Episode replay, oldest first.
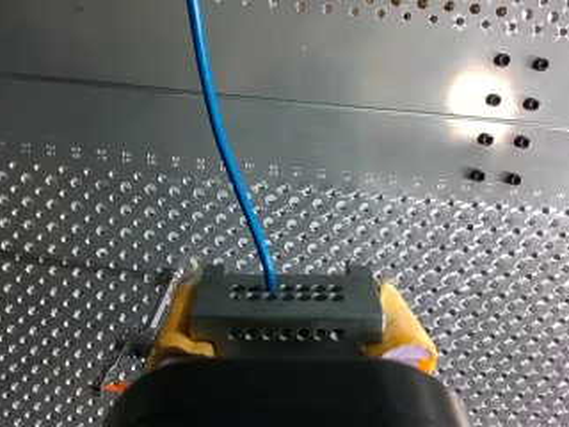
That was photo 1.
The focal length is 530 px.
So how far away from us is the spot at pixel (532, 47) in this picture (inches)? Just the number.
16.4
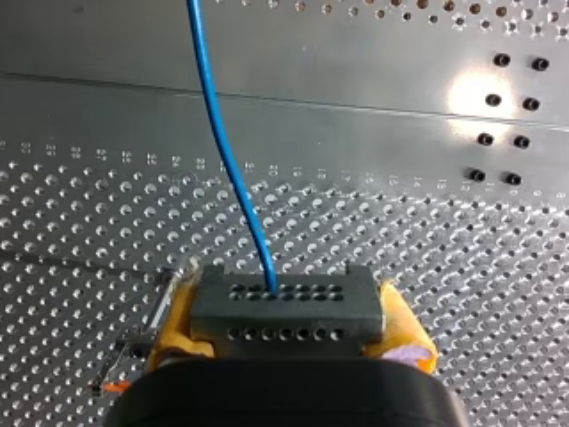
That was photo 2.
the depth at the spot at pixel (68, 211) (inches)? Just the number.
17.6
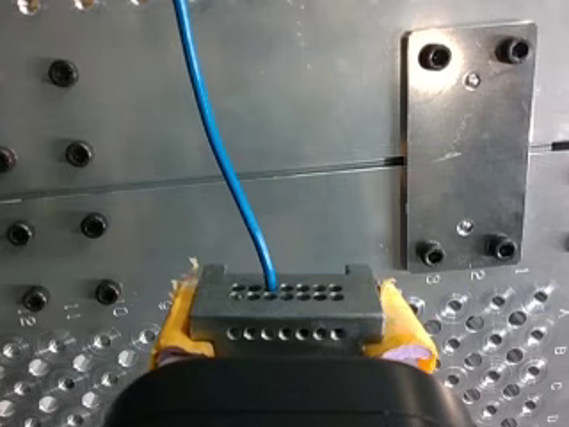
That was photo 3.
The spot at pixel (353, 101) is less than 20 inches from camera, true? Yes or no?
yes
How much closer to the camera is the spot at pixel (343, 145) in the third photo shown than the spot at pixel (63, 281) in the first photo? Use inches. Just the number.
9.6
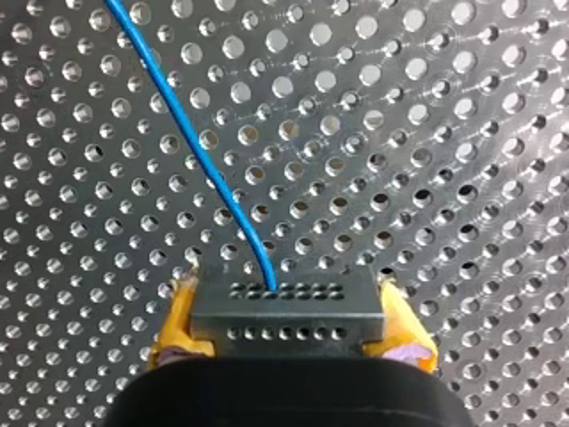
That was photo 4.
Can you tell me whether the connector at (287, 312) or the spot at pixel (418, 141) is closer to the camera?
connector at (287, 312)
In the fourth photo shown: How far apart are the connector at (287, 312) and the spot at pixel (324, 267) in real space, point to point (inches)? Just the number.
6.4
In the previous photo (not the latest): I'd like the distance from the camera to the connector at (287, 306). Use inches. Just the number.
4.5
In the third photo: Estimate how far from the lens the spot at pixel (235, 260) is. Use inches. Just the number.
9.1
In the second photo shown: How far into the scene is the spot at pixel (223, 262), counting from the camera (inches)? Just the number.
18.2
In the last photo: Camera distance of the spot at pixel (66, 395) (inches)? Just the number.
13.0
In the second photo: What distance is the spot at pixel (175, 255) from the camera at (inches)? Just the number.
18.1
